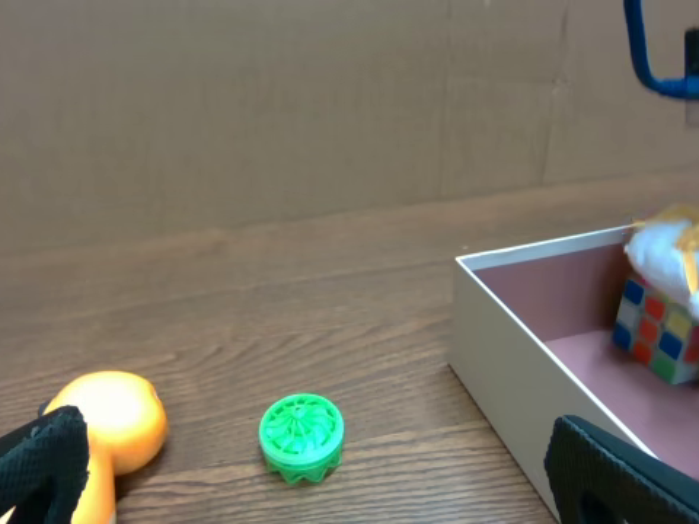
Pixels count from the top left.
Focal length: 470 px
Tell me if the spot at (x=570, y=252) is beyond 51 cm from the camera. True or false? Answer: false
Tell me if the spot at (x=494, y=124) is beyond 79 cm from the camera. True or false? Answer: false
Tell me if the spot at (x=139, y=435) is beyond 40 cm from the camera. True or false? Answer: false
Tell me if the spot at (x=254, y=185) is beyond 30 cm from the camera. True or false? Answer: true
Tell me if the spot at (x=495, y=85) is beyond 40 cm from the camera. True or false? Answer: true
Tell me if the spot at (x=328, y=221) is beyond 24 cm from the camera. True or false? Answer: true
